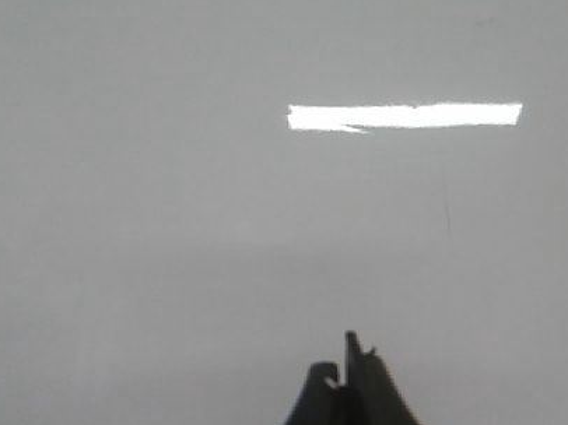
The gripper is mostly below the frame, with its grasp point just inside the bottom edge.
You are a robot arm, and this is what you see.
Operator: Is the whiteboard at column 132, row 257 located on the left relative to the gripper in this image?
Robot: Yes
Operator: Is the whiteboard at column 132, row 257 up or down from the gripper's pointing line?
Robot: Down.
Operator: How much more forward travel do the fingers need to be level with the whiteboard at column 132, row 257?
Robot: Approximately 22.6 centimeters.
